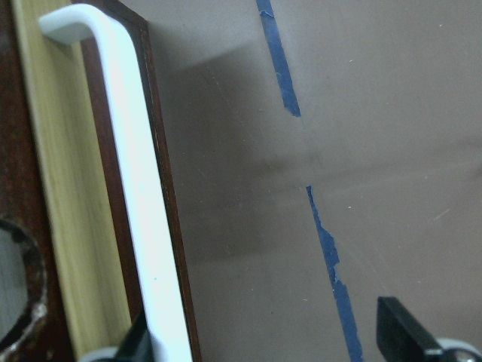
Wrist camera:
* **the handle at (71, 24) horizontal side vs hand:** Left
